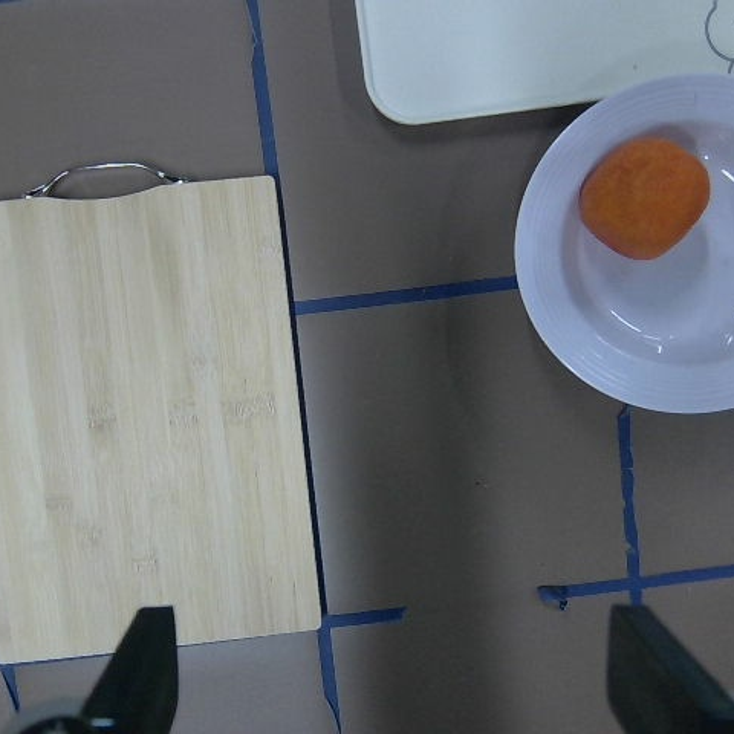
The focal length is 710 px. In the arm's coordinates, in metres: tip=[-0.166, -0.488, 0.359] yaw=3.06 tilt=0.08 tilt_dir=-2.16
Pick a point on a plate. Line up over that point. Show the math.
Plate: at (679, 332)
Where the gripper would land: (334, 425)
Offset right in the picture ≈ 0.255 m
Offset up in the picture ≈ 0.062 m
Picture right, in the arm's axes = (cos(yaw), sin(yaw)) = (cos(3.06), sin(3.06)) = (-0.997, 0.082)
Picture up, in the arm's axes = (-sin(yaw), cos(yaw)) = (-0.082, -0.997)
Move = offset right × picture right + offset up × picture up = 0.255 × (-0.997, 0.082) + 0.062 × (-0.082, -0.997) = (-0.259, -0.041) m
New position = tip + move = (-0.166, -0.488) + (-0.259, -0.041) = (-0.425, -0.529) m
Length of the move = √((-0.259)² + (-0.041)²) = 0.262 m
Lined up before the move (within 0.02 m)? 0.262 ≥ 0.02, so no
